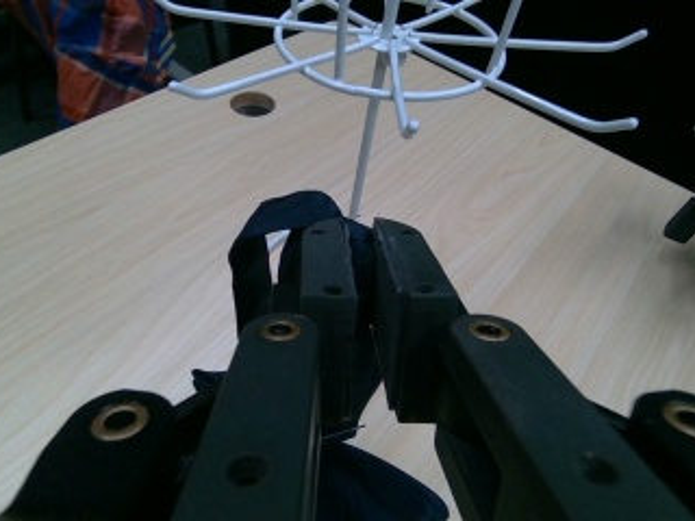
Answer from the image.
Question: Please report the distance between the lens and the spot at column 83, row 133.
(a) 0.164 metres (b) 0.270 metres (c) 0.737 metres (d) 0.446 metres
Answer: (d) 0.446 metres

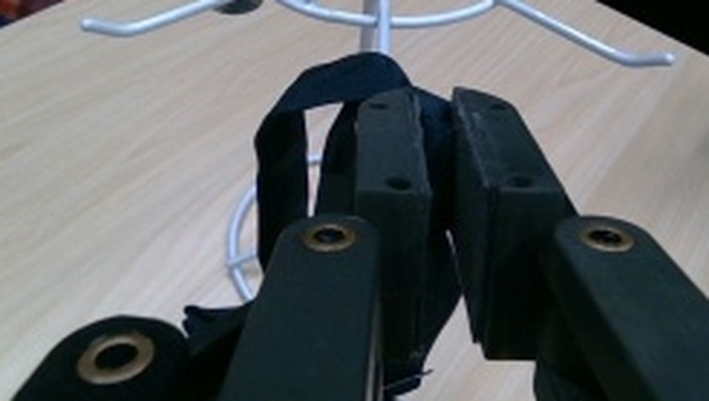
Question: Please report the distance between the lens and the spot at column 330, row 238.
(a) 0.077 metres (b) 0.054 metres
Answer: (a) 0.077 metres

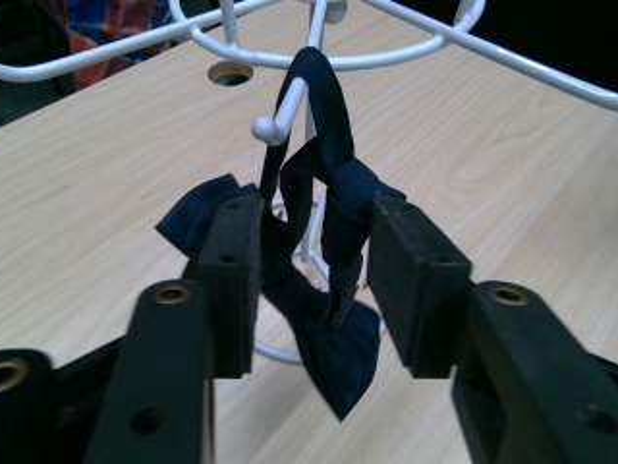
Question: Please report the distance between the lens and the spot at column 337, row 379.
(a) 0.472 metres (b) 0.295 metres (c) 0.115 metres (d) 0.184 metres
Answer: (d) 0.184 metres

